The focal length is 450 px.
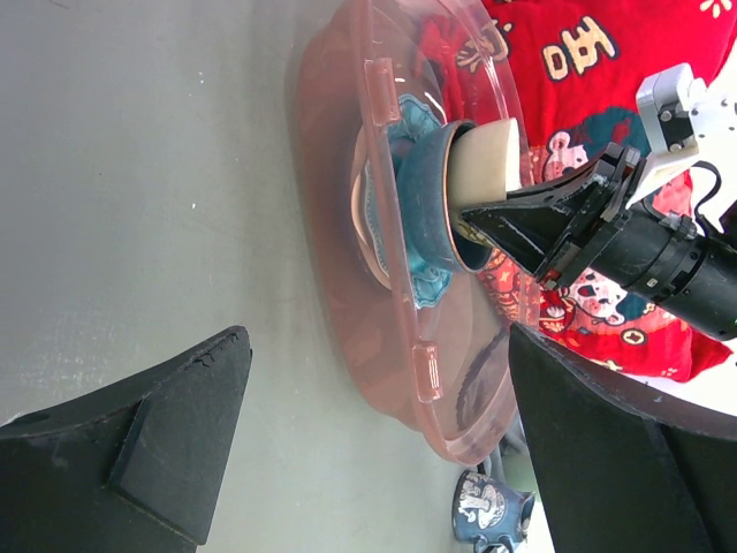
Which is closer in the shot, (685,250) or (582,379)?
(582,379)

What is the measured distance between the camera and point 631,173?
11.55 inches

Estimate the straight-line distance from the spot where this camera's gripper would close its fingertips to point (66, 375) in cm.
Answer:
16.8

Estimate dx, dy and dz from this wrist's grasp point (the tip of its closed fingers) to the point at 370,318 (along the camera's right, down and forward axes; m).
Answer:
(-0.005, 0.019, 0.273)

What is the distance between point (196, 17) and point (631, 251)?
326 mm

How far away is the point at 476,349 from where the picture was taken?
0.683 m

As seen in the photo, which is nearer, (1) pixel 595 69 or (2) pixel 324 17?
(2) pixel 324 17

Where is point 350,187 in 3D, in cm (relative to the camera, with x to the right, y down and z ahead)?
(-1.9, -7.3, 36.4)

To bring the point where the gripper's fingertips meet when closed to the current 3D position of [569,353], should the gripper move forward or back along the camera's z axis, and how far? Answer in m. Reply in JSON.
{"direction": "back", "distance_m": 0.035}

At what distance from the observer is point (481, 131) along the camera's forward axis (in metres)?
0.378

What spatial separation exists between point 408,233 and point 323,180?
8.5 centimetres

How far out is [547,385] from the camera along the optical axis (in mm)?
113

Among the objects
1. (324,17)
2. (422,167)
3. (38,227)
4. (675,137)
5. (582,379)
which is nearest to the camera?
(582,379)

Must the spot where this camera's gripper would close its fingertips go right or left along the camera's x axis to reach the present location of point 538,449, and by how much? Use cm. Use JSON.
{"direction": "right", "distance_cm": 4.3}

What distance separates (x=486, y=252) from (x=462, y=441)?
0.176 meters

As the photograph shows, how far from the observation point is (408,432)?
50.6 cm

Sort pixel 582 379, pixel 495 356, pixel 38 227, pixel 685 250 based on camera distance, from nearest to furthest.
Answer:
pixel 582 379 → pixel 38 227 → pixel 685 250 → pixel 495 356

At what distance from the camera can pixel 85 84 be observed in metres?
0.230

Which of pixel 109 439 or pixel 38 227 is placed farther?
pixel 38 227

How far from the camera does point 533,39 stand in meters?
0.542

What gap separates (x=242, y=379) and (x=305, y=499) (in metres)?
0.257

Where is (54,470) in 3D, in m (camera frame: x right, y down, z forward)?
(-0.044, 0.027, 0.062)

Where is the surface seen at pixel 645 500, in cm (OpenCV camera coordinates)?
(4.3, 3.5, 7.1)

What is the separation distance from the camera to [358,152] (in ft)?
1.216

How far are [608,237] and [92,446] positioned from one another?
30.3cm

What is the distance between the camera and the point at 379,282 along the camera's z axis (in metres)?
0.408

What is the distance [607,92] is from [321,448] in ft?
1.701
